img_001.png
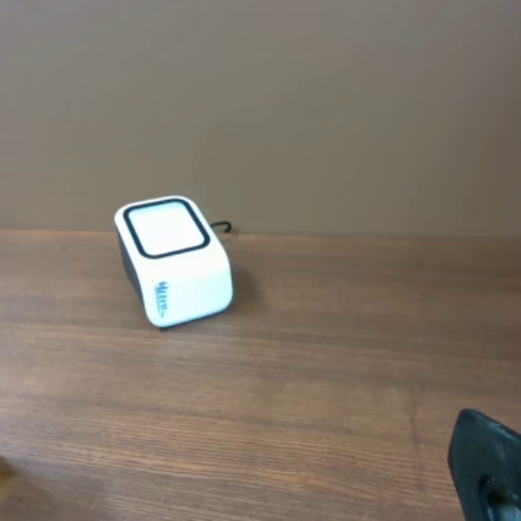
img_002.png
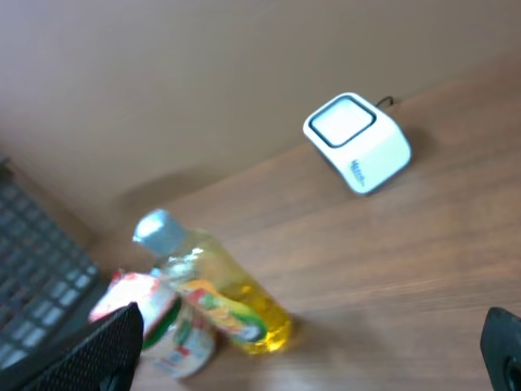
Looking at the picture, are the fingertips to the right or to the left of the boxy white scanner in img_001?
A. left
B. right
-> B
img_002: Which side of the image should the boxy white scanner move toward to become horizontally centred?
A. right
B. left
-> B
